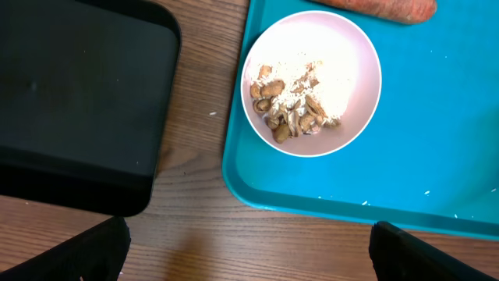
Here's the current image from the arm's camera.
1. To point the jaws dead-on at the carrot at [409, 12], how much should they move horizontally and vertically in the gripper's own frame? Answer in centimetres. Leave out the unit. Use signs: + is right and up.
[14.4, 7.7]
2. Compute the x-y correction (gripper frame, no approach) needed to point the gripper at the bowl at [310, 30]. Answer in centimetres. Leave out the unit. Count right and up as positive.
[5.2, 6.2]
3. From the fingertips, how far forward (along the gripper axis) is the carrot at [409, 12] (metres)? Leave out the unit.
0.182
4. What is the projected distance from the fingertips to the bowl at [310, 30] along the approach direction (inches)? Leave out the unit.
6.5
